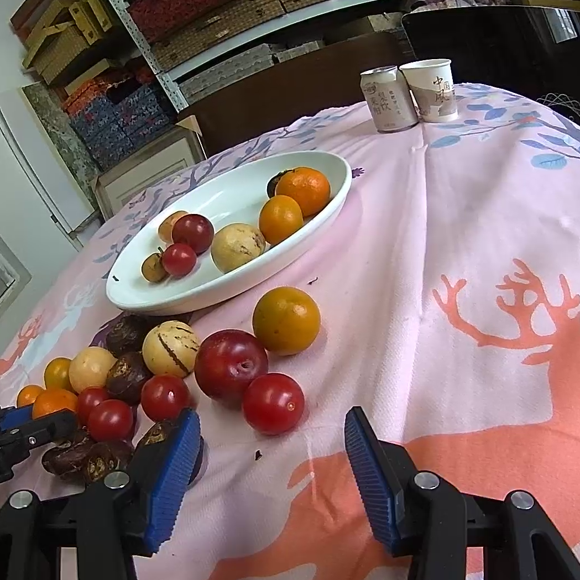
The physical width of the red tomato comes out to 2.9 centimetres.
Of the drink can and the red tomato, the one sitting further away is the drink can.
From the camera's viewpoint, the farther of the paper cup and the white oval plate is the paper cup.
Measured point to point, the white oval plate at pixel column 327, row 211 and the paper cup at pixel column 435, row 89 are 29.8 centimetres apart.
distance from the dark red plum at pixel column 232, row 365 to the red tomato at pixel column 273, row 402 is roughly 3.2 centimetres
